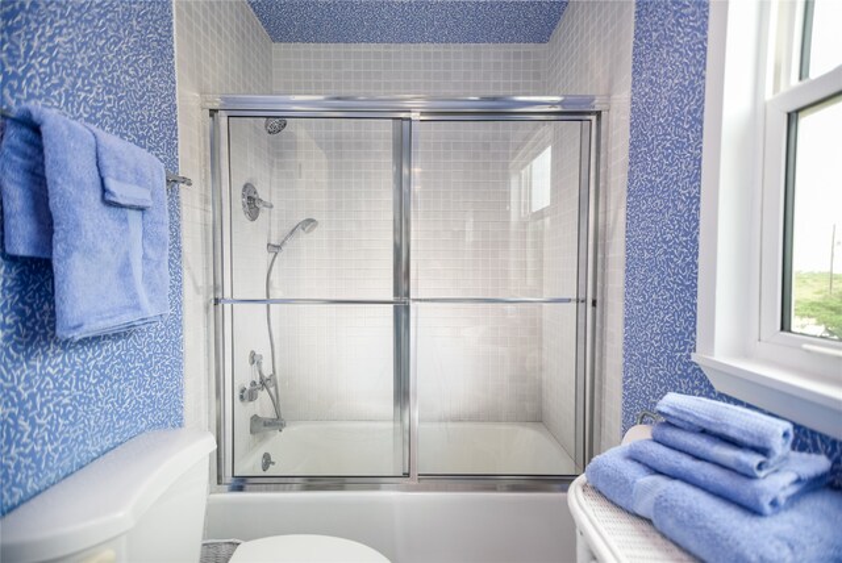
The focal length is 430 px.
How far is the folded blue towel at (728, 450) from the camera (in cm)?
72.6
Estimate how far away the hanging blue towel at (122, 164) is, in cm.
106.2
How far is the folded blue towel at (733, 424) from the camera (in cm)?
73.3
